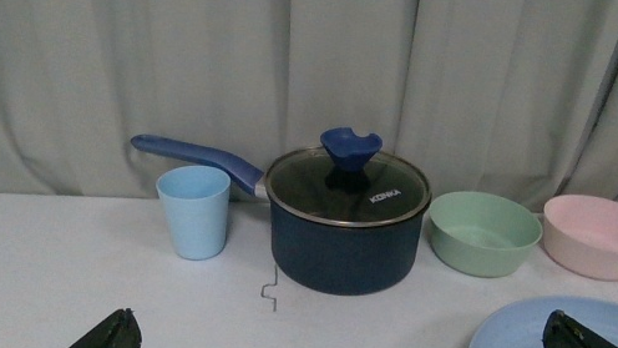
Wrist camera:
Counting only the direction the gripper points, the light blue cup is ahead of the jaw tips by 36.4 cm.
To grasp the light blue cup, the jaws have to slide left.
